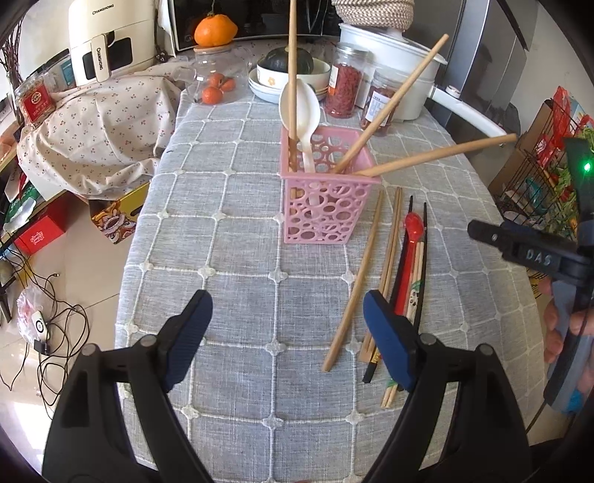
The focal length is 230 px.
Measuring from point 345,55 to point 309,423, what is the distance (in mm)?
481

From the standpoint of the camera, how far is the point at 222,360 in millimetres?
171

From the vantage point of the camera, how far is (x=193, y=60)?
0.38 m

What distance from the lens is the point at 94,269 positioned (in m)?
0.51

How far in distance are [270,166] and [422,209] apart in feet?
0.73

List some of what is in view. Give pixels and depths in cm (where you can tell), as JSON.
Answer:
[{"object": "grey checked tablecloth", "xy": [238, 223], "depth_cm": 25.1}, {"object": "red spoon", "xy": [412, 230], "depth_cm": 24.6}, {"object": "dark squash", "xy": [304, 61], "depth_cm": 34.7}, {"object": "air fryer", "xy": [111, 37]}, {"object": "white spoon", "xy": [301, 112], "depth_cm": 17.9}, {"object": "pink perforated basket", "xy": [323, 201], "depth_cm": 18.4}]

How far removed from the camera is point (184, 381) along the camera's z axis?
15.6 centimetres

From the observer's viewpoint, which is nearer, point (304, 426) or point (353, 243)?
point (304, 426)

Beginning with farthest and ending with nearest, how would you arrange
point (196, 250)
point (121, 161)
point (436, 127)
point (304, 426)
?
point (121, 161), point (436, 127), point (196, 250), point (304, 426)

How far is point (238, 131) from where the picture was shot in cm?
34.4

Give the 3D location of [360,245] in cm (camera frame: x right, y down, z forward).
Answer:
(8.2, 1.2, 24.5)

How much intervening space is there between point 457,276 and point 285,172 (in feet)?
0.80

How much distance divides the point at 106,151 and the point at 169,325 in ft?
1.84

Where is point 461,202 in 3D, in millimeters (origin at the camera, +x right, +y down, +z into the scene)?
(291, -52, 296)

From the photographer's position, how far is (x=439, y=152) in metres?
0.11

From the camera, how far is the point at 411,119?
0.42 m

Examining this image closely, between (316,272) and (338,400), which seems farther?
(316,272)

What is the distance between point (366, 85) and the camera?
1.152 feet
